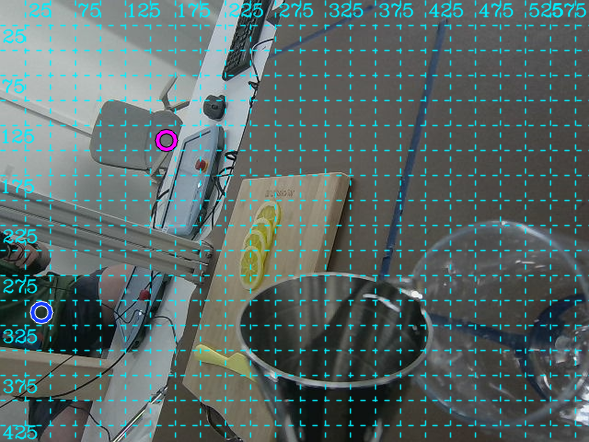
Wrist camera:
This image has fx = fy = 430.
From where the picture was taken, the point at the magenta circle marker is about 225 centimeters away.
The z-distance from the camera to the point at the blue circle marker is 149 centimeters.
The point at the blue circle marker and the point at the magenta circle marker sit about 109 centimeters from each other.
